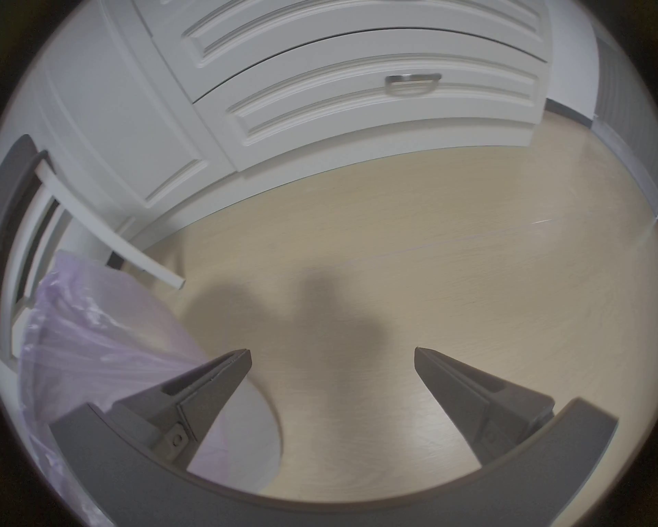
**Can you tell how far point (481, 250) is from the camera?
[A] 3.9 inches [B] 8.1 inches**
B

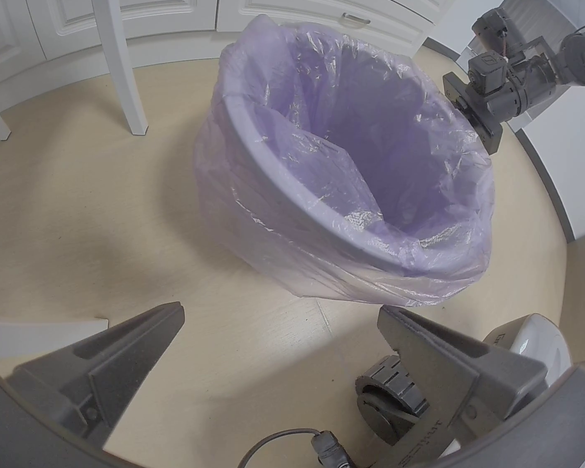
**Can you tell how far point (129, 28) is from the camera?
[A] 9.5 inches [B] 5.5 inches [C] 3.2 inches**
A

